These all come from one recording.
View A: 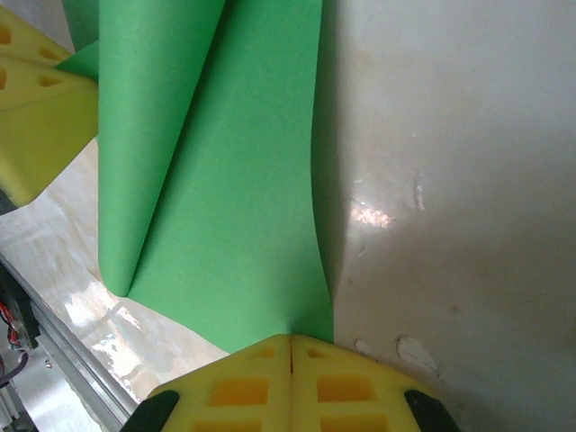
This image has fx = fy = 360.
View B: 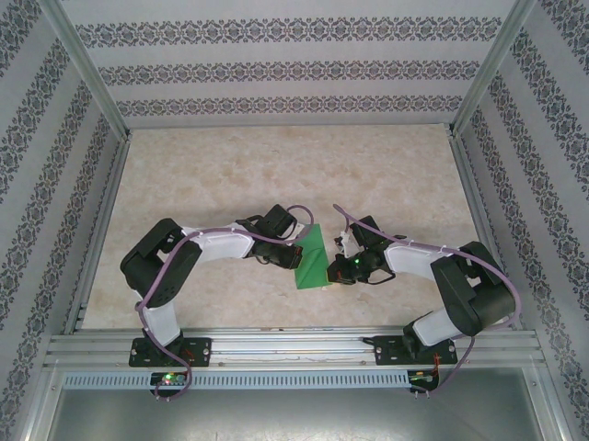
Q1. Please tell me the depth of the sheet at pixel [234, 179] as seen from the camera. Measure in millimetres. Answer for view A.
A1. 83 millimetres

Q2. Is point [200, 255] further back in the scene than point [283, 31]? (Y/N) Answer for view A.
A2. Y

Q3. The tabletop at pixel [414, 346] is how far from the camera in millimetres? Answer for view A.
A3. 69 millimetres

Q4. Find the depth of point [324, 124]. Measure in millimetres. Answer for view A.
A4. 66 millimetres

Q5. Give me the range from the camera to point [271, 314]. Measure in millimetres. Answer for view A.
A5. 93 millimetres

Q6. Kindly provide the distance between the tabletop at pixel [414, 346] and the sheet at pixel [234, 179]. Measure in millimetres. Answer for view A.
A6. 53 millimetres

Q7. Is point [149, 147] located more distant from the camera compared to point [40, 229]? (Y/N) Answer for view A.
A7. N

